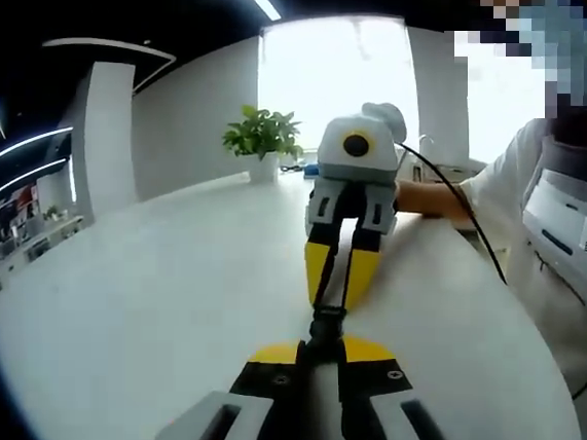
range to the surface at column 155, row 166 (metres): 2.8
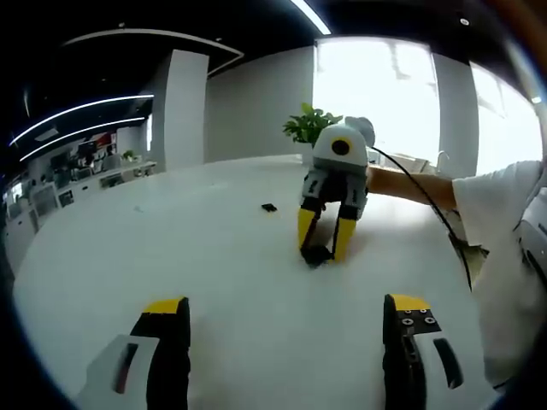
range to the surface at column 244, row 105 (metres): 2.7
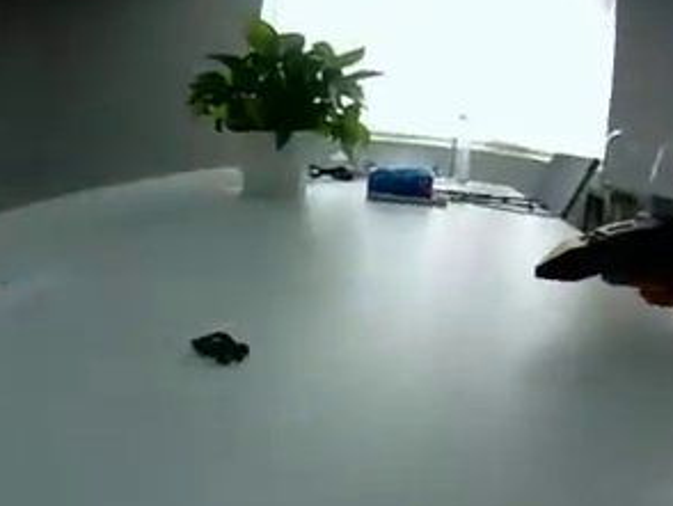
range to the surface at column 273, row 294 (metres): 0.4
